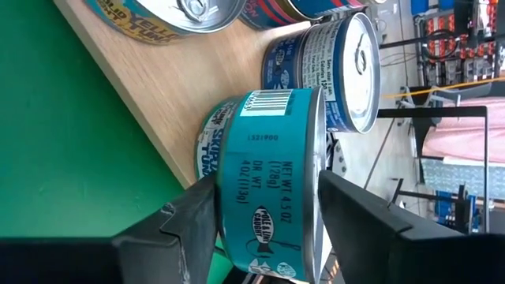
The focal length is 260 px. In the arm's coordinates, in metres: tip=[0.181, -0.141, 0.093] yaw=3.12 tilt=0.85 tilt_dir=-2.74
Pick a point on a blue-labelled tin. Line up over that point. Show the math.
Blue-labelled tin: pixel (346, 71)
Spot straight below the gripper: (192, 168)
Offset right in the picture ~ 0.078 m
Offset up in the picture ~ 0.061 m
Picture right, in the arm's axes = (cos(yaw), sin(yaw)) = (cos(3.12), sin(3.12)) = (-1.000, 0.022)
Picture up, in the arm's axes = (-sin(yaw), cos(yaw)) = (-0.022, -1.000)
Move = offset right * picture right + offset up * picture up = 0.078 * (-1.000, 0.022) + 0.061 * (-0.022, -1.000) = (-0.079, -0.059) m
Goal = tip + move = (0.181, -0.141) + (-0.079, -0.059) = (0.102, -0.200) m
Length of the move = sqrt((-0.079)**2 + (-0.059)**2) = 0.099 m
Lined up already (within 0.02 m)? 0.099 >= 0.02, so no
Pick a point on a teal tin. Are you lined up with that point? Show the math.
Teal tin: pixel (271, 150)
Spot straight below the gripper: (192, 168)
Offset right in the picture ~ -0.011 m (as if seen from straight overhead; perspective puts the point's pixel right of the landing spot)
Offset up in the picture ~ 0.016 m
Picture right, in the arm's axes = (cos(yaw), sin(yaw)) = (cos(3.12), sin(3.12)) = (-1.000, 0.022)
Picture up, in the arm's axes = (-sin(yaw), cos(yaw)) = (-0.022, -1.000)
Move = offset right * picture right + offset up * picture up = -0.011 * (-1.000, 0.022) + 0.016 * (-0.022, -1.000) = (0.011, -0.016) m
Goal = tip + move = (0.181, -0.141) + (0.011, -0.016) = (0.192, -0.157) m
Length of the move = sqrt(0.011**2 + (-0.016)**2) = 0.019 m
Lined up (within 0.02 m)? 0.019 < 0.02, so yes
